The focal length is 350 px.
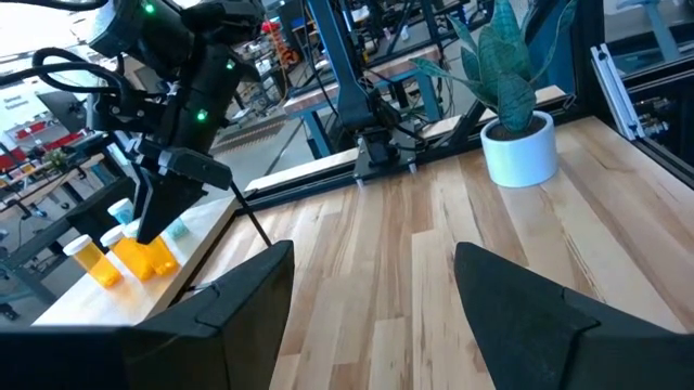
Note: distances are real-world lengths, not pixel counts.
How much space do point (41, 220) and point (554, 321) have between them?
426.6cm

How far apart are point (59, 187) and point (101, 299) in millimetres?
4025

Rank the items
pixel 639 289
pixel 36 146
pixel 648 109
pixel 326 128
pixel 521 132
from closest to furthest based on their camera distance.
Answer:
pixel 639 289, pixel 521 132, pixel 648 109, pixel 326 128, pixel 36 146

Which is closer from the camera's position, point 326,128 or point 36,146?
point 326,128

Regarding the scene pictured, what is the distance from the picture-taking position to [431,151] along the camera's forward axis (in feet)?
2.196

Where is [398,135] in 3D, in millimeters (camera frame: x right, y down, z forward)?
(97, -123, 698)

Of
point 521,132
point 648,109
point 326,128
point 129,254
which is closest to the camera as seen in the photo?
point 129,254

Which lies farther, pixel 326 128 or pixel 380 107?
pixel 326 128

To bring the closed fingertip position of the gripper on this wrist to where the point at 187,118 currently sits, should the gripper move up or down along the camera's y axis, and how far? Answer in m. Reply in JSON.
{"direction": "up", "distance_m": 0.091}

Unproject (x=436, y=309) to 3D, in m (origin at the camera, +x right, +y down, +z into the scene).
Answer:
(0.096, 0.123, 0.387)

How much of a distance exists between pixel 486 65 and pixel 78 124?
466.5cm

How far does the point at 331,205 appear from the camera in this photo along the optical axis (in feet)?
2.267

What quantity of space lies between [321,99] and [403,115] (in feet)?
3.681

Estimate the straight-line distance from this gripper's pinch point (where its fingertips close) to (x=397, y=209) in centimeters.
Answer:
48.1

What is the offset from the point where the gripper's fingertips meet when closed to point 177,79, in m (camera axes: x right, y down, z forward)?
(-0.164, -0.125, 0.203)

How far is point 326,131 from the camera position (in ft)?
6.390

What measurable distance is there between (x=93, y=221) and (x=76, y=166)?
0.748m

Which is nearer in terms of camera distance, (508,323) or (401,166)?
(508,323)

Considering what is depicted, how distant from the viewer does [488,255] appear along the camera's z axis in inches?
3.71

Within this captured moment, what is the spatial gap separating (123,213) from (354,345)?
343 millimetres

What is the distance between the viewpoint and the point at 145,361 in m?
0.038

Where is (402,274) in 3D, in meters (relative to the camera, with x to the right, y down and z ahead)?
(0.069, 0.099, 0.454)

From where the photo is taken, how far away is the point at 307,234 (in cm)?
63.3

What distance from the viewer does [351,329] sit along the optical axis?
1.347 ft

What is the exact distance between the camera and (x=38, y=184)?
3298 mm

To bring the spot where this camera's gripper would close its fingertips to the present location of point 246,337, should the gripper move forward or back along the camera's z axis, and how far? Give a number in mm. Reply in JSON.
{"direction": "back", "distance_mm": 42}

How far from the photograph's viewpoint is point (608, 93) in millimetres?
522
